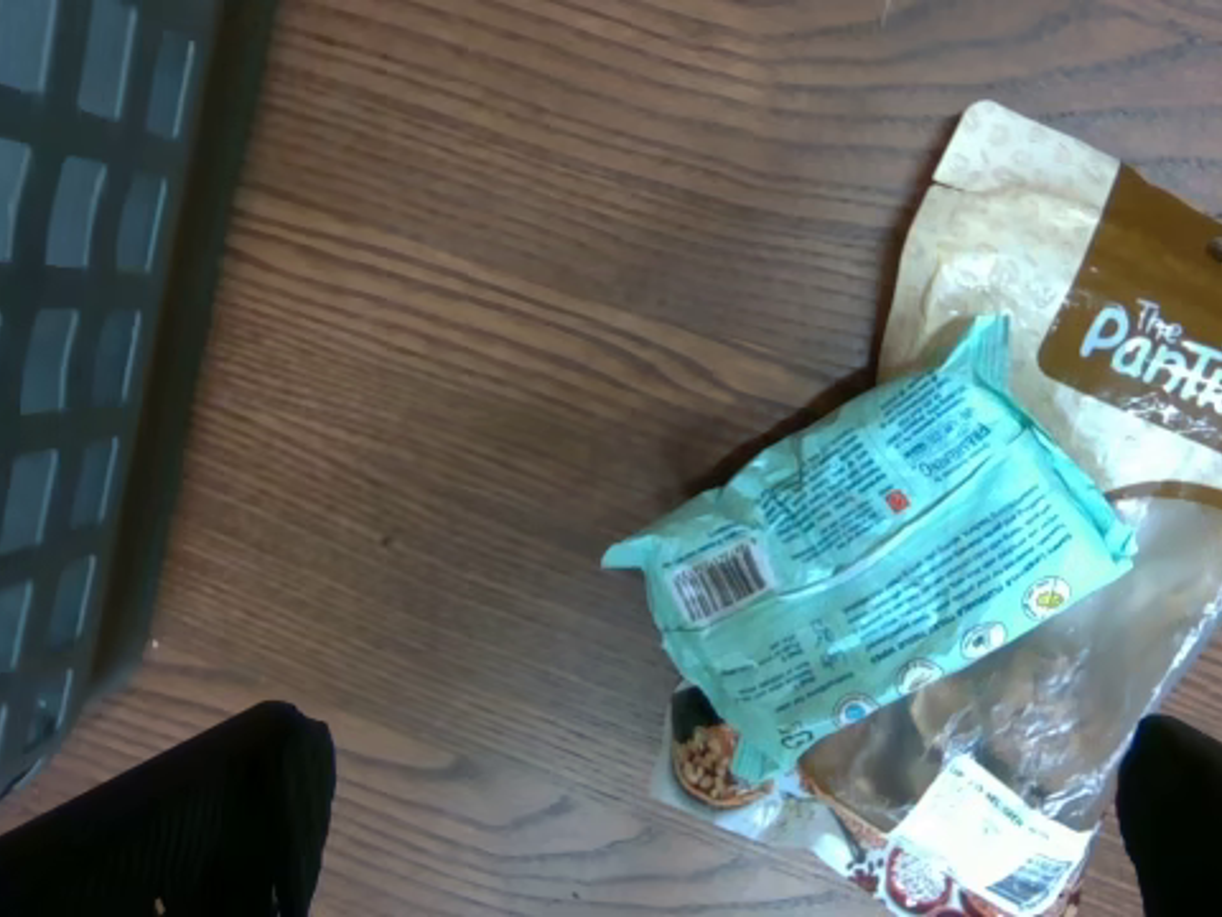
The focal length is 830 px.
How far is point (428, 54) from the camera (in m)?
0.25
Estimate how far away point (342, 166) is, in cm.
26.1
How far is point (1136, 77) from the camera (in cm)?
23.2
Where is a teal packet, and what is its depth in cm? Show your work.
Position in the image: (912, 531)
Endpoints: (684, 673), (1052, 445)
Apparent size = sqrt((1052 - 684)^2 + (673 - 445)^2) = 433 px
Actual size ≈ 11.3 cm
Depth = focal length * actual size / apparent size = 830 * 11.3 / 433 = 21.7 cm
